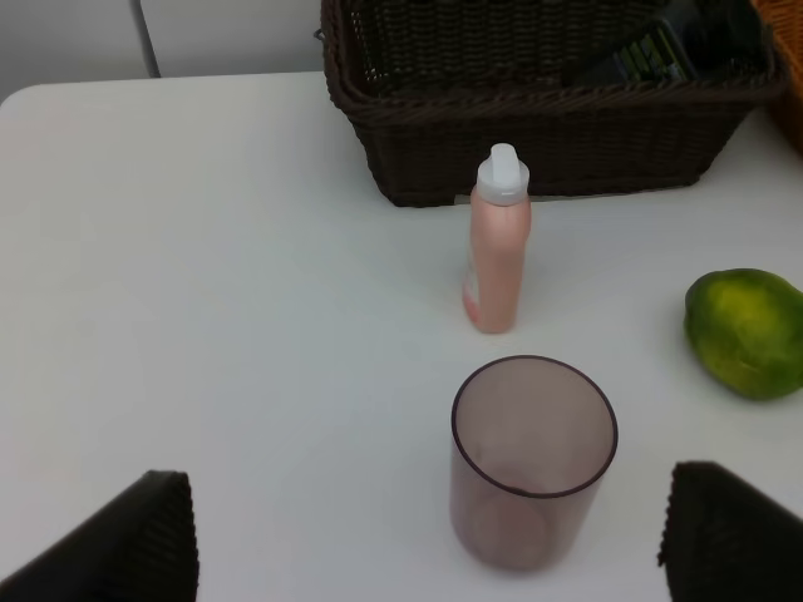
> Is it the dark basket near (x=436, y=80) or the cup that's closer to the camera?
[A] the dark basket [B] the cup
B
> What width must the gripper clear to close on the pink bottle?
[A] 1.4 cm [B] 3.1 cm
B
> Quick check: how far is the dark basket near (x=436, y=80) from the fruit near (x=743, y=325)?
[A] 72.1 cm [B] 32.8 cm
B
